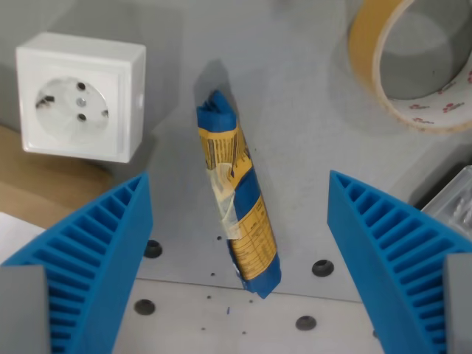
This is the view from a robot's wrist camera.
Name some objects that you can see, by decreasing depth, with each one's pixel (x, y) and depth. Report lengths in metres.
1. clear plastic box: [452, 206], 0.318 m
2. blue yellow rolled wrapper: [251, 244], 0.311 m
3. brown tape roll: [448, 110], 0.274 m
4. brown cardboard box: [41, 190], 0.268 m
5. white power socket: [80, 96], 0.261 m

